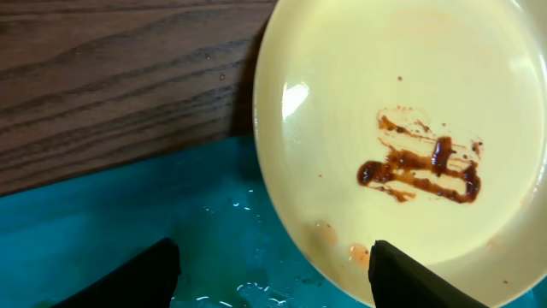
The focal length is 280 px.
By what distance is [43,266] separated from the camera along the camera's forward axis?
0.124 metres

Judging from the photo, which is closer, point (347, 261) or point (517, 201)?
point (347, 261)

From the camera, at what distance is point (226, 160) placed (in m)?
0.141

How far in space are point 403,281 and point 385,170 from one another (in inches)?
3.28

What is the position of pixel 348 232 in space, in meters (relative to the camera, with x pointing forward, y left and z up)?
(0.145, -0.039, -0.040)

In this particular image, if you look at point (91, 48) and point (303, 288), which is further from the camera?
point (303, 288)

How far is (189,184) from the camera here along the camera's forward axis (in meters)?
0.137

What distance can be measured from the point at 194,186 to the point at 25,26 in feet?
0.341

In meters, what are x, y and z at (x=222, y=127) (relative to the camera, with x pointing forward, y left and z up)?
(0.143, 0.026, 0.014)

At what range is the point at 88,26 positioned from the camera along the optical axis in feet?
0.423

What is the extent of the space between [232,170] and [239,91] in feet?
0.134

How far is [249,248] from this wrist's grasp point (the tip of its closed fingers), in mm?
52

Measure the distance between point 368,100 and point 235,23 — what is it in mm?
80

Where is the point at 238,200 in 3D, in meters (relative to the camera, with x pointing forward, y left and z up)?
(0.142, 0.018, -0.023)

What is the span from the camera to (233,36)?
14.3 cm

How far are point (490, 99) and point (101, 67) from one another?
210 millimetres

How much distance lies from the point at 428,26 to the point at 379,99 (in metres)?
0.049

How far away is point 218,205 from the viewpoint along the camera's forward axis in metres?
0.140

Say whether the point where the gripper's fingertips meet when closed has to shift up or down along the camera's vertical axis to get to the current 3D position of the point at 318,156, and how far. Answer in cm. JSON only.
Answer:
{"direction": "up", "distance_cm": 3.3}

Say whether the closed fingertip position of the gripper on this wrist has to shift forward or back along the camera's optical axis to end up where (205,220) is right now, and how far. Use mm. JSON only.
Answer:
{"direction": "forward", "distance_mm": 44}

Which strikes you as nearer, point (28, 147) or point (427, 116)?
point (28, 147)

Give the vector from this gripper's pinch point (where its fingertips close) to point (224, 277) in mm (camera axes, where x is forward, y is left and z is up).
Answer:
(46, 25, -29)

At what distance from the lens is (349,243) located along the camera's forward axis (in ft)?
0.476

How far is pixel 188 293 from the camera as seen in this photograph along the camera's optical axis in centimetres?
13.7

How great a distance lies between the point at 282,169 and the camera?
13.4cm
